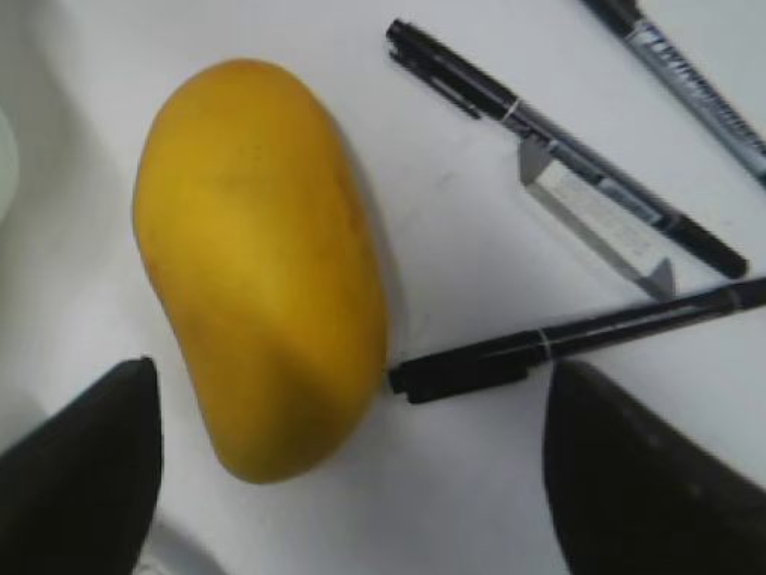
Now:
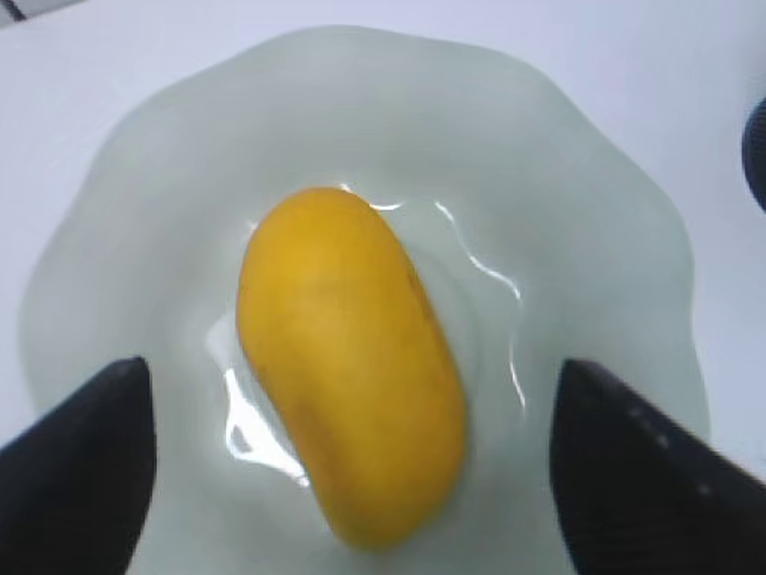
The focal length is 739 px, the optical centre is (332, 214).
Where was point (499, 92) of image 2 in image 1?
out of view
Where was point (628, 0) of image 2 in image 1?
out of view
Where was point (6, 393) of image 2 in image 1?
out of view
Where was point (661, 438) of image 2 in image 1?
on the gripper
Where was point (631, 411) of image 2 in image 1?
on the gripper
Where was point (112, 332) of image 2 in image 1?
out of view
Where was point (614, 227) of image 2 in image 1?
out of view
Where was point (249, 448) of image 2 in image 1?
out of view
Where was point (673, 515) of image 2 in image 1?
on the gripper
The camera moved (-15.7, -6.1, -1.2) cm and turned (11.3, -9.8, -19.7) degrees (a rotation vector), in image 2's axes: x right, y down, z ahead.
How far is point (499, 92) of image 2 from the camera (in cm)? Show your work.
Match in image 1: out of view, so can't triangulate
Depth ~ 26.0 cm
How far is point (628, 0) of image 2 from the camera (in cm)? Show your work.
Match in image 1: out of view, so can't triangulate
Depth ~ 32.1 cm
